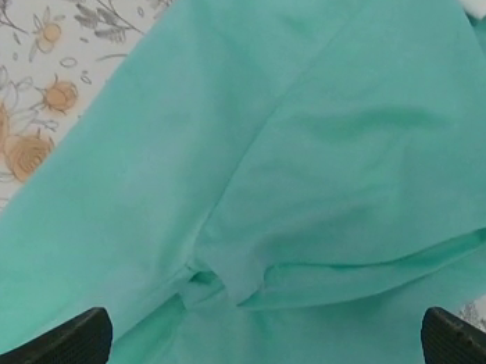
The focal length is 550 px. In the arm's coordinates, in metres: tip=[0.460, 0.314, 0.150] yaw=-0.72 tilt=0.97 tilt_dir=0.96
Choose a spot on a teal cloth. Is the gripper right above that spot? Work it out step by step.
Teal cloth: at (322, 159)
Going straight down, the gripper lands at: (309, 311)
Offset right in the picture ≈ 0.006 m
Offset up in the picture ≈ 0.078 m
Picture right, in the arm's axes = (cos(yaw), sin(yaw)) = (cos(-0.72), sin(-0.72)) = (0.752, -0.659)
Picture up, in the arm's axes = (-sin(yaw), cos(yaw)) = (0.659, 0.752)
Move = offset right × picture right + offset up × picture up = 0.006 × (0.752, -0.659) + 0.078 × (0.659, 0.752) = (0.056, 0.055) m
Target = tip + move = (0.460, 0.314) + (0.056, 0.055) = (0.516, 0.369) m
Length of the move = √(0.056² + 0.055²) = 0.078 m
Lined up (within 0.02 m)? 0.078 ≥ 0.02, so no
